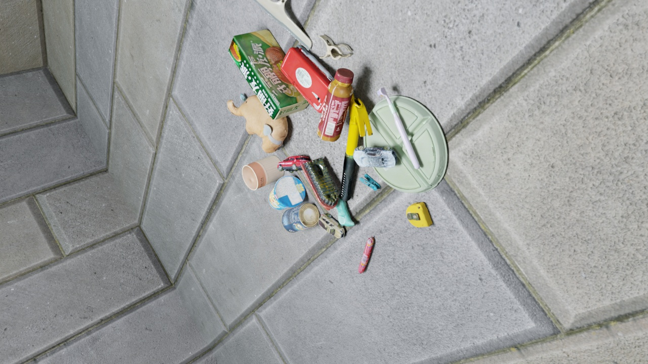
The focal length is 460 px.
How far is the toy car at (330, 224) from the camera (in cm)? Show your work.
Edge pixels: (320, 215), (344, 236)
True span ≈ 9.0 cm
Span in pixels = √((344 − 320)² + (236 − 215)²) = 32 px
Distance from the camera = focal length × true span / span in pixels = 460 × 9.0 / 32 = 129.4 cm
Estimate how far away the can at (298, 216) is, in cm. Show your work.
Edge pixels: (281, 223), (319, 212)
True span ≈ 12.0 cm
Span in pixels = √((319 − 281)² + (223 − 212)²) = 40 px
Distance from the camera = focal length × true span / span in pixels = 460 × 12.0 / 40 = 138.0 cm
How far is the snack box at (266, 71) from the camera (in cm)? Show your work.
Edge pixels: (243, 33), (293, 113)
True span ≈ 24.9 cm
Span in pixels = √((293 − 243)² + (113 − 33)²) = 94 px
Distance from the camera = focal length × true span / span in pixels = 460 × 24.9 / 94 = 121.9 cm
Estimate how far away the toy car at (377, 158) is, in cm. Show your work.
Edge pixels: (353, 156), (395, 158)
True span ≈ 9.7 cm
Span in pixels = √((395 − 353)² + (158 − 156)²) = 42 px
Distance from the camera = focal length × true span / span in pixels = 460 × 9.7 / 42 = 106.2 cm
